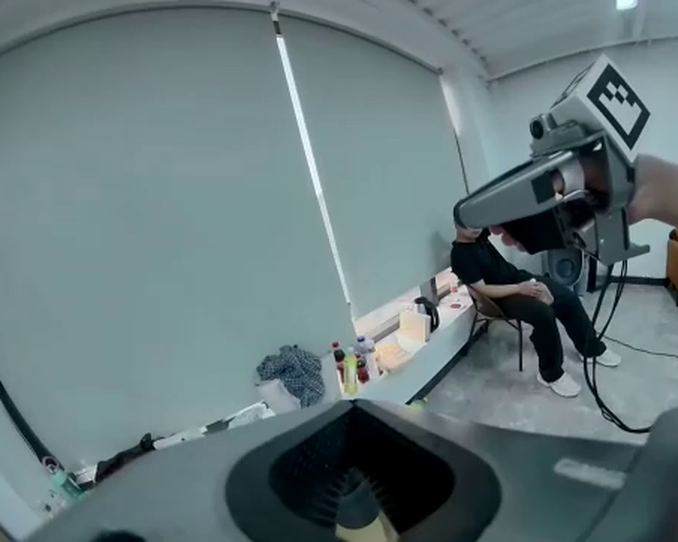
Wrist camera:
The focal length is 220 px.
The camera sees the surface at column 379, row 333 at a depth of 56 inches.
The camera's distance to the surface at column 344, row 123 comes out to 47 inches.
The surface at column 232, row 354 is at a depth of 34 inches.
